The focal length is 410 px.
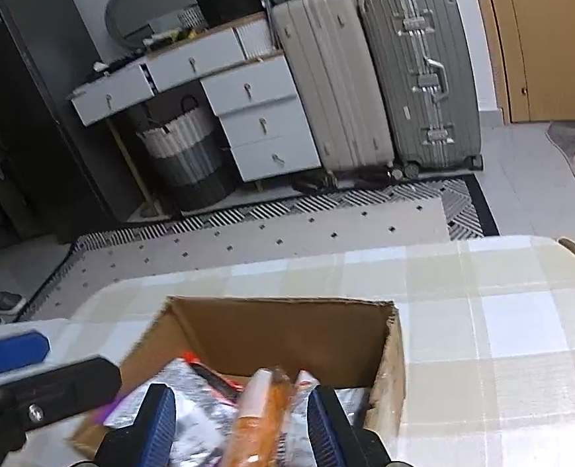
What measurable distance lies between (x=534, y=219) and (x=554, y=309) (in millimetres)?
1171

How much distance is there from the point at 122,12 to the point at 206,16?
2.271 ft

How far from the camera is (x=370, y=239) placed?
148.8 centimetres

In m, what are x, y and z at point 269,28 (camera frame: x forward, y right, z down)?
(1.546, -0.051, -0.860)

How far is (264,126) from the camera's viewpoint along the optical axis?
1.810 meters

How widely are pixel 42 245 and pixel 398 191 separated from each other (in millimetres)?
2310

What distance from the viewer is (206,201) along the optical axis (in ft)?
6.796

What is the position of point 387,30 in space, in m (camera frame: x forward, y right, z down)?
(1.458, 0.414, -0.824)

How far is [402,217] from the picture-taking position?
155.2cm

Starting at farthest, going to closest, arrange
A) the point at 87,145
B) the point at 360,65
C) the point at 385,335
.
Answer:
the point at 87,145
the point at 360,65
the point at 385,335

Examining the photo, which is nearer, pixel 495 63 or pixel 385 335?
pixel 385 335

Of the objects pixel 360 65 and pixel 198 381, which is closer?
pixel 198 381

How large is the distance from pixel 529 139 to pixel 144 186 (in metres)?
2.141

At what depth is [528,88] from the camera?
192.7cm

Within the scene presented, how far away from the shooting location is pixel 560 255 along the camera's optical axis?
422 millimetres

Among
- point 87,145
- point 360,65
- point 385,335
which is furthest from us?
point 87,145

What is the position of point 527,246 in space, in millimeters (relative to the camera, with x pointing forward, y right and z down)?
(452, 304, 5)

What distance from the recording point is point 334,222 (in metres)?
1.646

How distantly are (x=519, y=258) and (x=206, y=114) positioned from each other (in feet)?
5.902

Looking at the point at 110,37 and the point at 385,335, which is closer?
the point at 385,335

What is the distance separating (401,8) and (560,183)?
95.8 centimetres

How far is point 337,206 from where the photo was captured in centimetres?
174.1

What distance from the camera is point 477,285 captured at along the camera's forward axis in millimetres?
424
